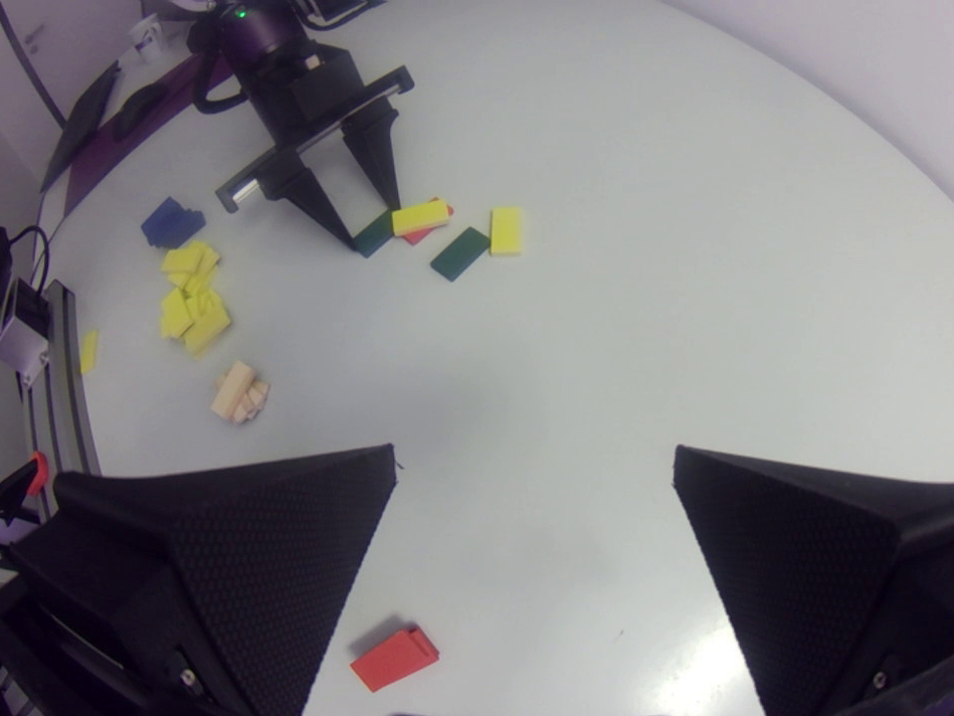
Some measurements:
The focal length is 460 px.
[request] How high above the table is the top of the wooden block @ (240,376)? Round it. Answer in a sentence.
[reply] It reaches 2 cm.
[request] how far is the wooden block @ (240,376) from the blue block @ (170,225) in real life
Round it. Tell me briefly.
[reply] Somewhere around 20 cm.
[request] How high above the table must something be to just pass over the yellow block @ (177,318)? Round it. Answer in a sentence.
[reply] Its top is 3 cm up.
